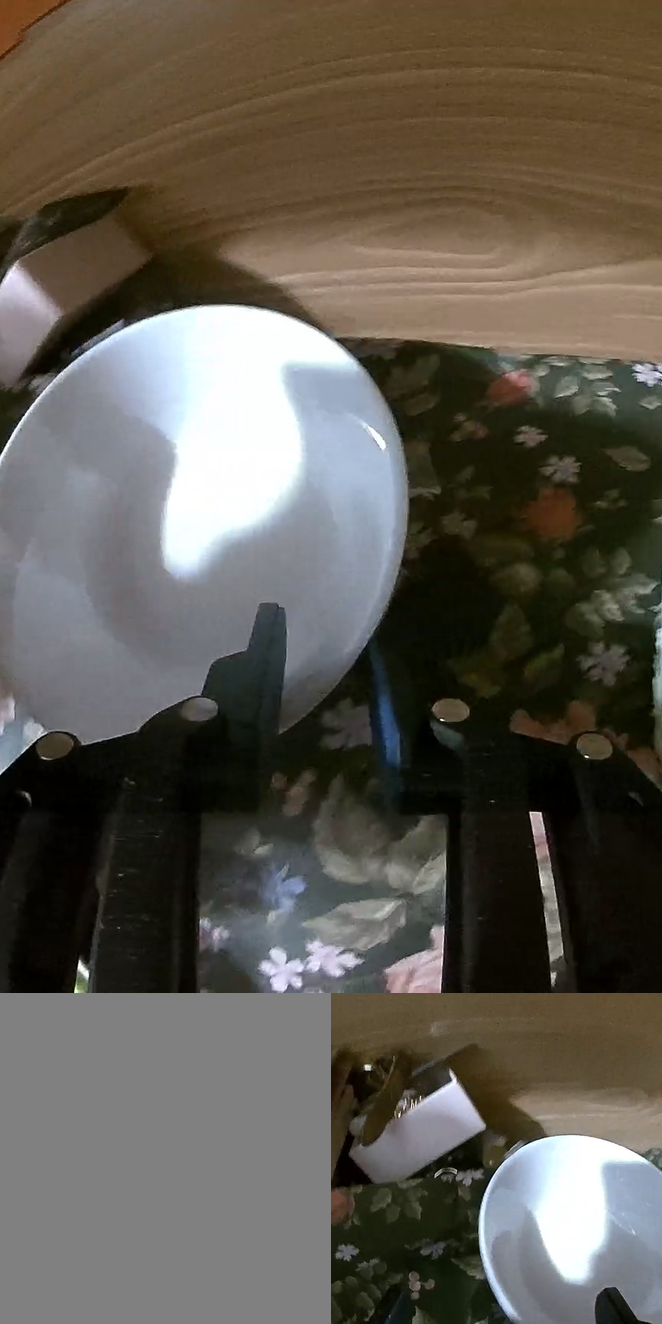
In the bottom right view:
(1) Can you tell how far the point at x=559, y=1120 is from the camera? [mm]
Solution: approximately 265 mm
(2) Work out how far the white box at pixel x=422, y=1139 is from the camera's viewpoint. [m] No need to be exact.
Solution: approximately 0.16 m
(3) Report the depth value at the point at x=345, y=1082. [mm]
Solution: approximately 175 mm
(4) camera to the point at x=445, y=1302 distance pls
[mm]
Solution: approximately 168 mm
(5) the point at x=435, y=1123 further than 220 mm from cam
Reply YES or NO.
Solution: NO
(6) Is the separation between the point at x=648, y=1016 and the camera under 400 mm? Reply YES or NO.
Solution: YES
